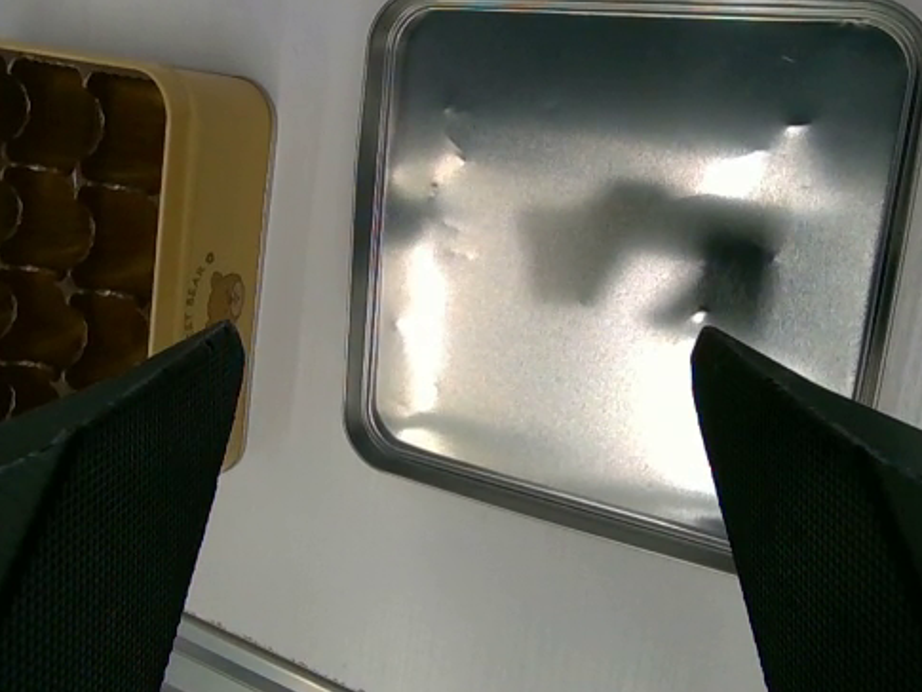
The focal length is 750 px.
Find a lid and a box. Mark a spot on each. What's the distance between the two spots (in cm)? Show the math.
Lid: pixel (628, 236), depth: about 25.7 cm
Box: pixel (210, 179), depth: about 28.2 cm
Offset across the image: about 15.5 cm
Depth offset = 28.2 - 25.7 = 2.5 cm
Total distance = sqrt(offset across the image^2 + depth offset^2) = sqrt(15.5^2 + 2.5^2) = 15.7 cm
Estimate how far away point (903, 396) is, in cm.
22.8
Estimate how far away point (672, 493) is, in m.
0.26
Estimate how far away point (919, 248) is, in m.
0.22
